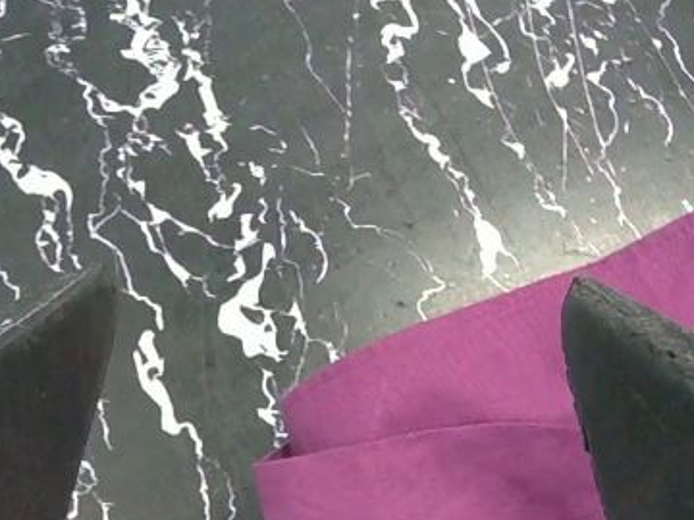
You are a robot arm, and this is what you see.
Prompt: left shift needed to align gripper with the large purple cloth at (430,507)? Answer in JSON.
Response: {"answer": false}

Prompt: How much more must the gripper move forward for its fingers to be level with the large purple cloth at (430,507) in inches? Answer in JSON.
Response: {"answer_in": 0.3}

